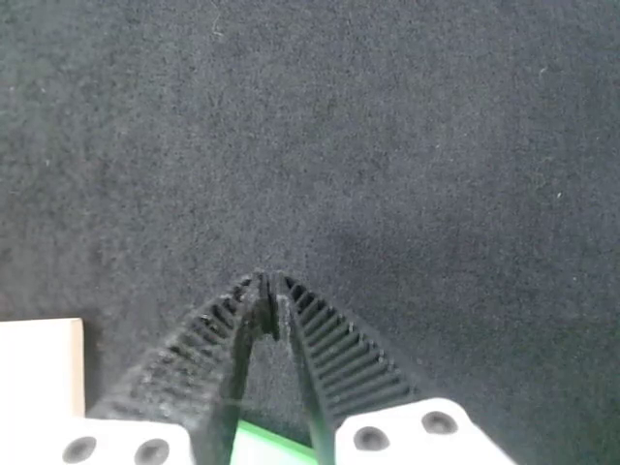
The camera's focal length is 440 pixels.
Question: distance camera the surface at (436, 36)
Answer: It's 0.166 m away.

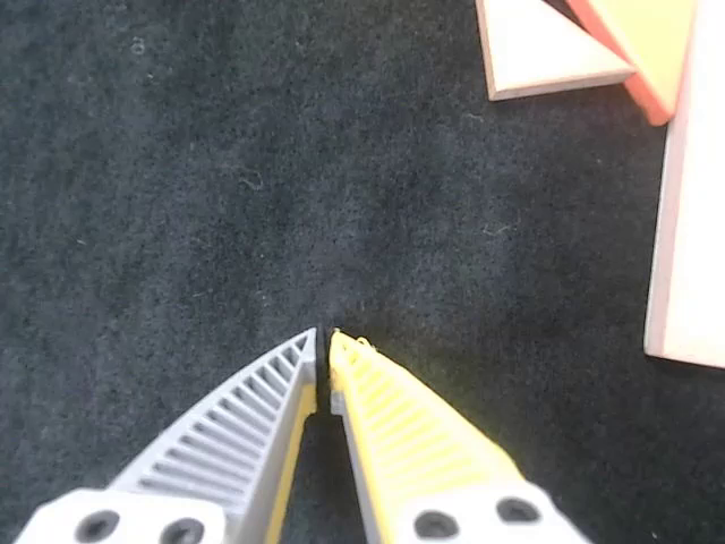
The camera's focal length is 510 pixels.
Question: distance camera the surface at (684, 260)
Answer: It's 0.119 m away.

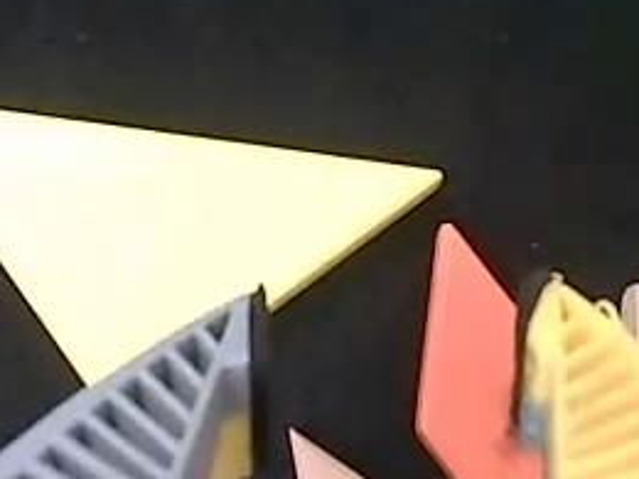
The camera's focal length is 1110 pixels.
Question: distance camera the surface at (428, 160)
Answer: It's 0.202 m away.

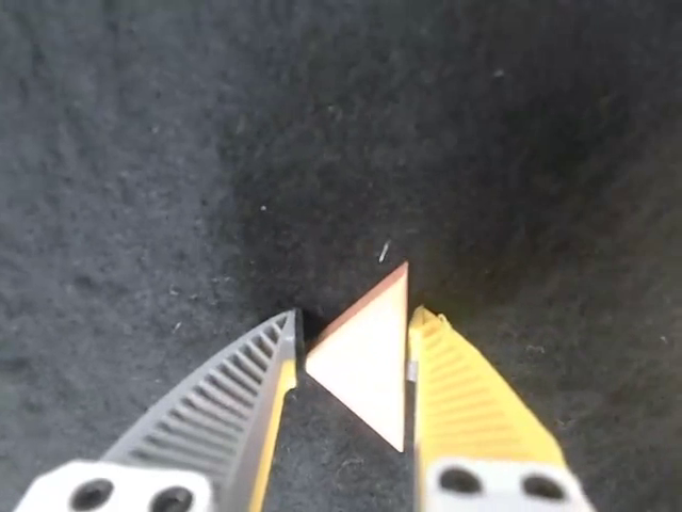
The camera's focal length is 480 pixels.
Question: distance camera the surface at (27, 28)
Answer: It's 0.074 m away.

